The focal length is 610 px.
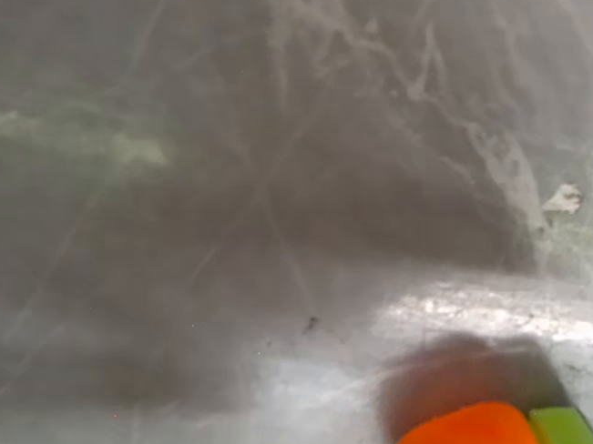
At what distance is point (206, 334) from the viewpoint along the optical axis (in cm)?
12.2

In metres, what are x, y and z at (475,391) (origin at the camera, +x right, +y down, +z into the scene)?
(0.037, 0.034, 0.127)

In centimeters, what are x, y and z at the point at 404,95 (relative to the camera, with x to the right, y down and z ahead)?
(1.9, -2.1, 10.7)

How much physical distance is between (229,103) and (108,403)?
5.6 centimetres

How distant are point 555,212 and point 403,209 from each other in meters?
0.030

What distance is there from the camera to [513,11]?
3.98 inches

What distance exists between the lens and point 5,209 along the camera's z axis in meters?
0.115

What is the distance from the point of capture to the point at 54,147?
112 millimetres

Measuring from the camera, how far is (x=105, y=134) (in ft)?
0.363

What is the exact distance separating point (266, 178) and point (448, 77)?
1.40 inches

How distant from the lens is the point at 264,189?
0.371 ft

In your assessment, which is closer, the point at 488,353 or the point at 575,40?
the point at 575,40

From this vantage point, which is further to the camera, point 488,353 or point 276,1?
point 488,353

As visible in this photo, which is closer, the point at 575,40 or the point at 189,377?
the point at 575,40

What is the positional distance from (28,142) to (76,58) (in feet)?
0.048

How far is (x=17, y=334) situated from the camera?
12.3cm

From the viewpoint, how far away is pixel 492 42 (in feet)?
0.338

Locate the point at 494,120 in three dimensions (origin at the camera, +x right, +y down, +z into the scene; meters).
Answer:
(0.036, -0.018, 0.108)

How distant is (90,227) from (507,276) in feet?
0.242

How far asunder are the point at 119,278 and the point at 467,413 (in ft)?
0.225

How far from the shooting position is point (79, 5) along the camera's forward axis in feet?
0.343
